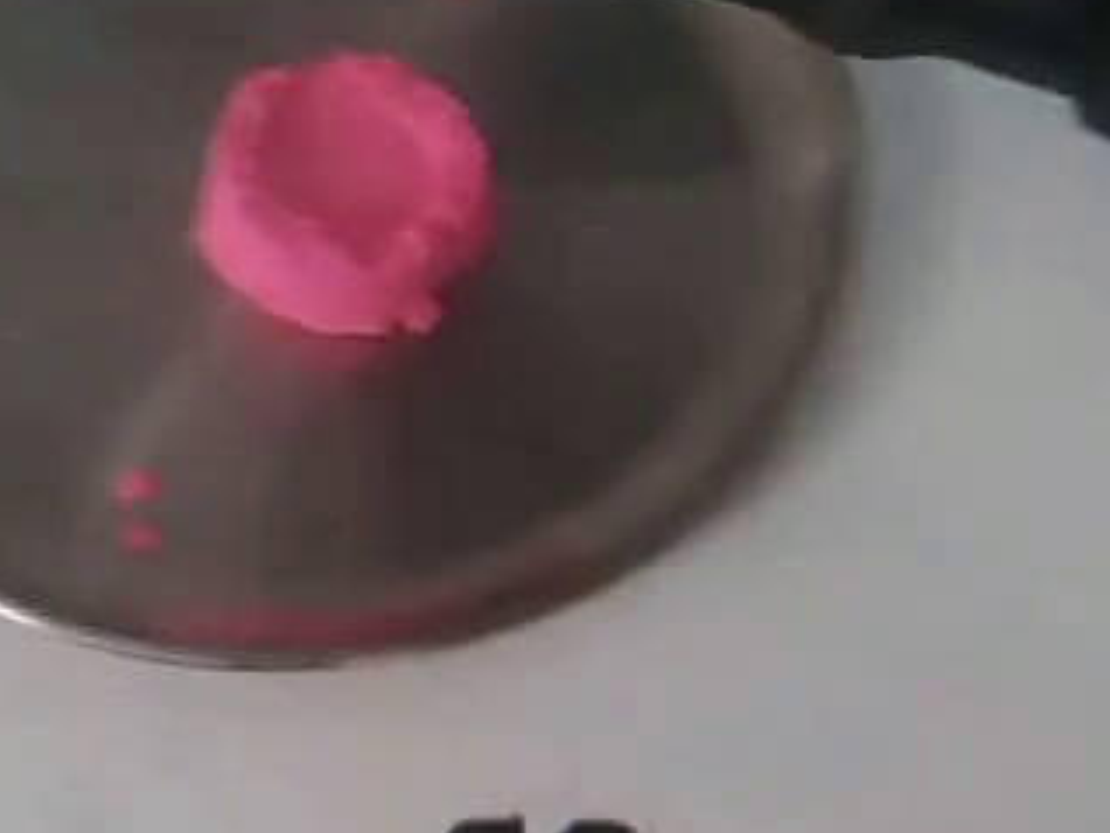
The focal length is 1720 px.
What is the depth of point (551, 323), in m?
0.406
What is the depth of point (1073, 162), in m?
0.438
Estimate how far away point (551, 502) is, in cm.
38.6
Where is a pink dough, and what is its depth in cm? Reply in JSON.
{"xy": [351, 173], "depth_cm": 39.7}
